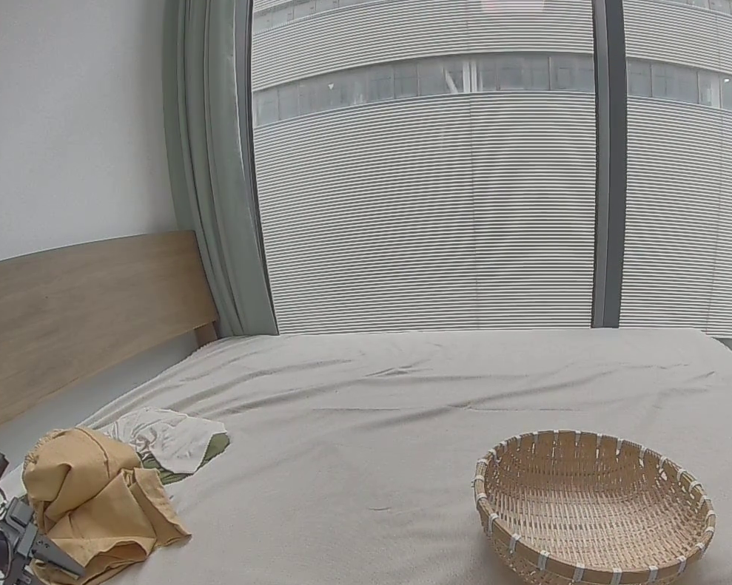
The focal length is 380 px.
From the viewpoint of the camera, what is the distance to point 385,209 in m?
1.557

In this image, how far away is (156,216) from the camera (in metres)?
1.608

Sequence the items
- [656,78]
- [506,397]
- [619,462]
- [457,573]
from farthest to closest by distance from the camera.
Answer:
1. [656,78]
2. [506,397]
3. [619,462]
4. [457,573]

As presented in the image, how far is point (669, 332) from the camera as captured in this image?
1084 mm

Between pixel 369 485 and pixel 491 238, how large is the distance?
1.138m

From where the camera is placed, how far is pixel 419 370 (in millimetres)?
993

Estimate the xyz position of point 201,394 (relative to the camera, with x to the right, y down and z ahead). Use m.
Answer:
(-0.464, 0.255, 1.049)

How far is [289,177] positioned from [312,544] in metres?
1.496

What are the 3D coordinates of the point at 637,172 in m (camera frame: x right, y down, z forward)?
(0.901, -0.482, 1.142)

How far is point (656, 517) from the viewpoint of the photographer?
1.018ft

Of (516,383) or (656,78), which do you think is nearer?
(516,383)

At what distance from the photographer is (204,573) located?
40.7 cm

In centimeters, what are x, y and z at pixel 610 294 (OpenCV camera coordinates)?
(86.1, -3.2, 121.1)

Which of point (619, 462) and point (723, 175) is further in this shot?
point (723, 175)

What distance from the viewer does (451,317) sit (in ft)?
4.975

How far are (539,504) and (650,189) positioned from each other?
1.251 metres

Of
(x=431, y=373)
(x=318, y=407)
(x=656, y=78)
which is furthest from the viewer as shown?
(x=656, y=78)

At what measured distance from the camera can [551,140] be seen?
4.356ft

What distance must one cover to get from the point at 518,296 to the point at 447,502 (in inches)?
44.25

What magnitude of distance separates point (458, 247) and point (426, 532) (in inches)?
47.59

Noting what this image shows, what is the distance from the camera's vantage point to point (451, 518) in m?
0.418

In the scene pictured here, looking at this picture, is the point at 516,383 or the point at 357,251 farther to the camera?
the point at 357,251

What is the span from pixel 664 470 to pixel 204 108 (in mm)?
1847
